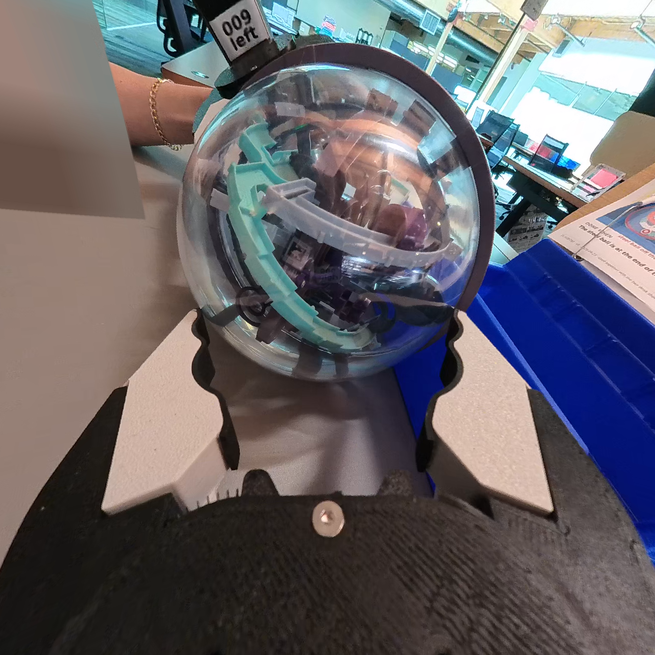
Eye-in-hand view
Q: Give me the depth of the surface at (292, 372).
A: The estimated depth of the surface at (292, 372) from the camera is 13.2 cm.
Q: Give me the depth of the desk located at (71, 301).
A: The estimated depth of the desk located at (71, 301) from the camera is 17.9 cm.
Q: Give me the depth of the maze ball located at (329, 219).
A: The estimated depth of the maze ball located at (329, 219) from the camera is 9.8 cm.
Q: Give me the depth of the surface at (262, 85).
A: The estimated depth of the surface at (262, 85) from the camera is 11.0 cm.
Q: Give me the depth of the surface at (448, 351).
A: The estimated depth of the surface at (448, 351) from the camera is 10.0 cm.
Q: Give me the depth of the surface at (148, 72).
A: The estimated depth of the surface at (148, 72) from the camera is 286.1 cm.
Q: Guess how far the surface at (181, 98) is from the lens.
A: Along the camera's viewing axis, the surface at (181, 98) is 28.7 cm out.
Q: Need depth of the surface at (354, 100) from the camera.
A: The camera sees the surface at (354, 100) at a depth of 10.8 cm.
